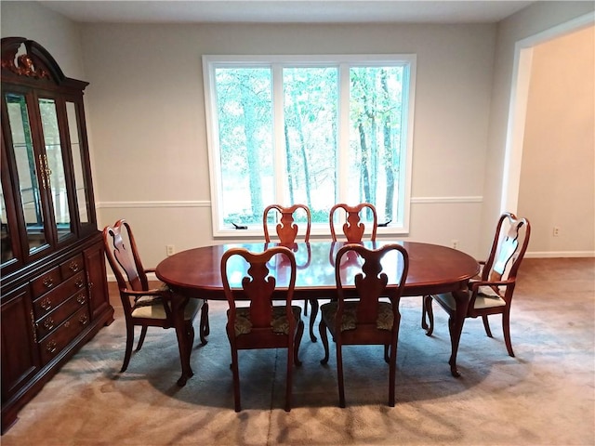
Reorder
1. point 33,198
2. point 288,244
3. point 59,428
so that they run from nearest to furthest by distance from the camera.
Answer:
point 59,428
point 33,198
point 288,244

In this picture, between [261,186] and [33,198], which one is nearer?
[33,198]

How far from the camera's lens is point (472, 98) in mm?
3984

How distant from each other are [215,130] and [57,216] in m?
1.77

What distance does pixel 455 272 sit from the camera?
232cm

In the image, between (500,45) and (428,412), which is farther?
(500,45)

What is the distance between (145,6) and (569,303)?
4408mm

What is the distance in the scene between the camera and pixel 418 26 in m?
3.79

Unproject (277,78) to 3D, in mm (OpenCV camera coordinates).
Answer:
(-198, -1433, 3885)

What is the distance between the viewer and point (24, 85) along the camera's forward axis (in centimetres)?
229

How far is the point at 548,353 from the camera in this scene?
2670 millimetres

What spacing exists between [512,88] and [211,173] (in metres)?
2.98

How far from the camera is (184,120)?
390 cm

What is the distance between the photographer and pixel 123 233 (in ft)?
13.3

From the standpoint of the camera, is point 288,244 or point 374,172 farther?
point 374,172

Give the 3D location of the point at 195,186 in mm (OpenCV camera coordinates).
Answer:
(-1054, -380, 4059)

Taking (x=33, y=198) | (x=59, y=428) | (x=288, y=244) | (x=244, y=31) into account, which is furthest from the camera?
(x=244, y=31)

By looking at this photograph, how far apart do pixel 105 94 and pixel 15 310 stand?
7.99ft

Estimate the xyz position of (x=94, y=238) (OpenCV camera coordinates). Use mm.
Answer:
(-1560, 118, 3010)

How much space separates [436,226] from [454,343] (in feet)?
6.69

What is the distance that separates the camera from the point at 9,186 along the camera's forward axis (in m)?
2.11

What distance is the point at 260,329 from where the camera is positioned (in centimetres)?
211

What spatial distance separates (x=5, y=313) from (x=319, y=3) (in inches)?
120
